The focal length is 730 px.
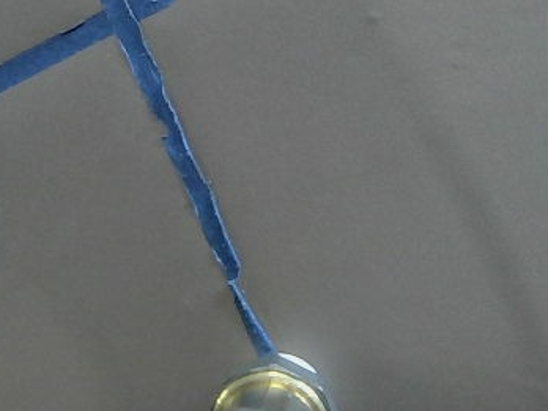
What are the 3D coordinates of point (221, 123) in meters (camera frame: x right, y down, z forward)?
(-0.019, -0.029, 0.261)

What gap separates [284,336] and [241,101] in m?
0.085

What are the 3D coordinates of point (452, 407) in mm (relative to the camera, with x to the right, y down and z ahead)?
(60, 68, 262)

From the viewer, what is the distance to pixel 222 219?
0.264 m

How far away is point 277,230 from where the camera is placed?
0.861 ft

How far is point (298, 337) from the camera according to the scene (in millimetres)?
265

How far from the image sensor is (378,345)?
0.862 feet

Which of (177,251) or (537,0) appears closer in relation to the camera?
(537,0)

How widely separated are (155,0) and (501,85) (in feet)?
0.404

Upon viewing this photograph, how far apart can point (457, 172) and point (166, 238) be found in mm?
104

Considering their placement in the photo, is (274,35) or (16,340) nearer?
(274,35)

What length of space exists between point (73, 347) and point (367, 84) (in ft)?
0.479

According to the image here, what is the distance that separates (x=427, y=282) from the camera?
25.9cm

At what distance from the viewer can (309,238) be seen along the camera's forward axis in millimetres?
262

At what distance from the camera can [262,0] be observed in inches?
10.03

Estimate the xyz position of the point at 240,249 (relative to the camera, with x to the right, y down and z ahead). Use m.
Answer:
(-0.012, 0.016, 0.264)

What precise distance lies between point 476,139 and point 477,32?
0.036 meters

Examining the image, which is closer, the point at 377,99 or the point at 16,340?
the point at 377,99

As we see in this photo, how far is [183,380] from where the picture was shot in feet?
0.890

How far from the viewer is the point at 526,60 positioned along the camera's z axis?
0.815 feet

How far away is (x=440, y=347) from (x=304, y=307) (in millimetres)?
47
